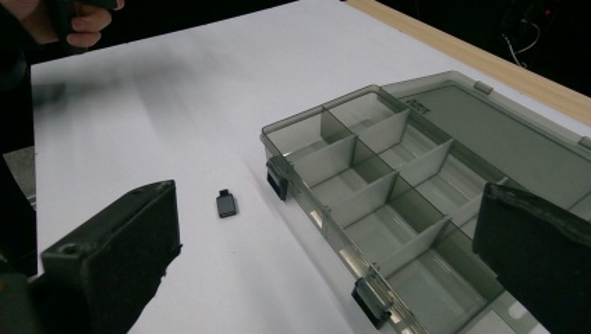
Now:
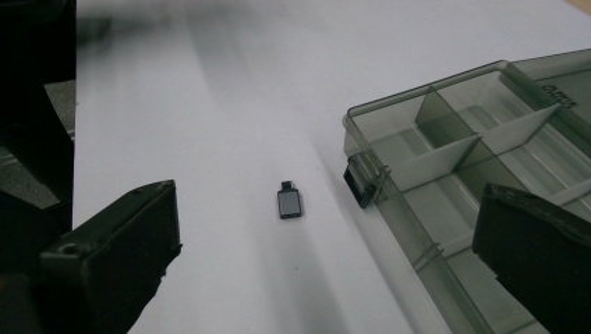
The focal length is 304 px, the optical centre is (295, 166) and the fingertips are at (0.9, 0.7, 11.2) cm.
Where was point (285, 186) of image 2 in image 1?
[222, 193]
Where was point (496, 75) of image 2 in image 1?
[373, 96]
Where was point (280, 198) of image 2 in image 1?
[219, 202]
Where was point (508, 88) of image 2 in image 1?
[383, 104]
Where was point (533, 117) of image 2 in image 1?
[394, 119]
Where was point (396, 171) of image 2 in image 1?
[301, 166]
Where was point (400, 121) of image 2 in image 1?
[310, 136]
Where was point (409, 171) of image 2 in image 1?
[312, 166]
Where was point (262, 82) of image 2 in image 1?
[200, 121]
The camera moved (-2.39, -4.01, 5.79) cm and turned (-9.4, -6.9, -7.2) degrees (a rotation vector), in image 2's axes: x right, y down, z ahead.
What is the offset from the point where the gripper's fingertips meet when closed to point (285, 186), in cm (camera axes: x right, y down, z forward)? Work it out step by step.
Match in image 1: (222, 193)
Lens distortion: small
With the camera's turn undone = (222, 193) rotated by (9.4, 6.9, 7.2) degrees = (260, 136)
Shift in y = 136 − 186 = -50 px
Pixels from centre = 136 − 166 = -30 px
Depth = (focal length × move down − pixels from centre × move ahead) / shift = (304 × (-4.01) − (-30) × 5.79) / (-50) = (-1219.04 − (-173.7)) / (-50) = -1045.34 / (-50) = 20.9 cm
Right of the camera = (x − centre x) × depth / focal length = (285 − 295) × 20.9 / 304 = -0.7 cm
Down from the camera = (y − centre y) × depth / focal length = (186 − 166) × 20.9 / 304 = 1.4 cm
Offset = (right, down, depth) − fingertips = (-0.7, 1.4, 20.9) − (0.9, 0.7, 11.2) = (-1.6, 0.7, 9.7) cm
Is that point where the fingertips would close? no
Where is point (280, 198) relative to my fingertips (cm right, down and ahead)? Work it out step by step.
Match in image 1: (219, 202)
Lens distortion: small
With the camera's turn undone = (219, 202) rotated by (9.4, 6.9, 7.2) degrees = (256, 144)
Shift in y = 144 − 198 = -54 px
Pixels from centre = 144 − 166 = -22 px
Depth = (focal length × move down − pixels from centre × move ahead) / shift = (304 × (-4.01) − (-22) × 5.79) / (-54) = (-1219.04 − (-127.38)) / (-54) = -1091.66 / (-54) = 20.2 cm
Right of the camera = (x − centre x) × depth / focal length = (280 − 295) × 20.2 / 304 = -1.0 cm
Down from the camera = (y − centre y) × depth / focal length = (198 − 166) × 20.2 / 304 = 2.1 cm
Offset = (right, down, depth) − fingertips = (-1.0, 2.1, 20.2) − (0.9, 0.7, 11.2) = (-1.9, 1.4, 9.0) cm
Is that point where the fingertips would close? no
